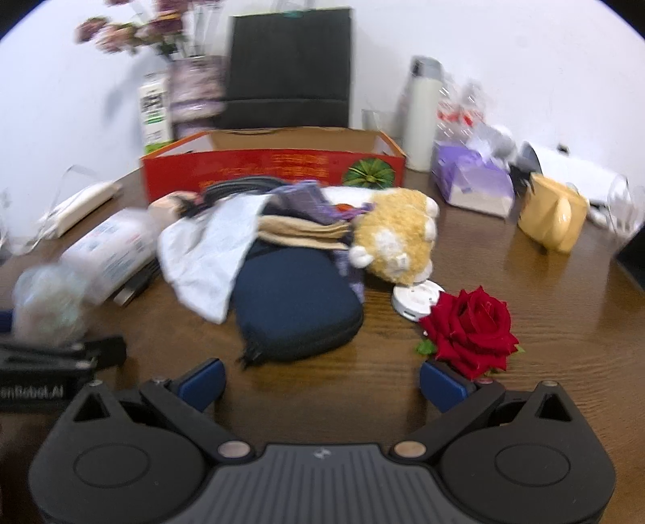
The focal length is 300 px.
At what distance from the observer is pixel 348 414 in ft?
0.454

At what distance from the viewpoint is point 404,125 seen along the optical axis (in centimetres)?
49.8

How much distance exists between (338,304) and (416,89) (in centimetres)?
49.1

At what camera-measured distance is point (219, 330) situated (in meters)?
0.180

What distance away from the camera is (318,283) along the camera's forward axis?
0.560 ft

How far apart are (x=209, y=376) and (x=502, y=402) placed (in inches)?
4.30

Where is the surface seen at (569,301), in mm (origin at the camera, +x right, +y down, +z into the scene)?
(236, 11, 219)

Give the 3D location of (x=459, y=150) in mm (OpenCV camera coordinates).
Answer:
(206, -214, 392)

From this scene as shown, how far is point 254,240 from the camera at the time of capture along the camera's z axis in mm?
191

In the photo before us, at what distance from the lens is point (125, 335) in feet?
0.555

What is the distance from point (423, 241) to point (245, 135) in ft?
1.461

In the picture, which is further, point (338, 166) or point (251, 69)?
point (251, 69)

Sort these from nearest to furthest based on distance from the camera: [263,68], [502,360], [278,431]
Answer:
[278,431]
[502,360]
[263,68]

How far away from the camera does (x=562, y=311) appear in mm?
207

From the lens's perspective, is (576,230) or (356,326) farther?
(576,230)

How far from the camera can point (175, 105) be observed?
488mm

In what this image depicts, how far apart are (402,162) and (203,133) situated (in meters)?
0.372

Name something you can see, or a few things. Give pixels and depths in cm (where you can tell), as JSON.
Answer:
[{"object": "dark blue zip case", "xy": [296, 302], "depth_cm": 16.0}, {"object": "grey cloth", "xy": [210, 250], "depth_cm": 19.3}, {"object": "yellow plush toy", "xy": [397, 238], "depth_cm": 18.5}, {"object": "red cardboard box", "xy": [274, 169]}, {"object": "white flask", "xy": [421, 117], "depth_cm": 46.7}, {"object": "red rose", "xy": [472, 329], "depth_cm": 14.4}]
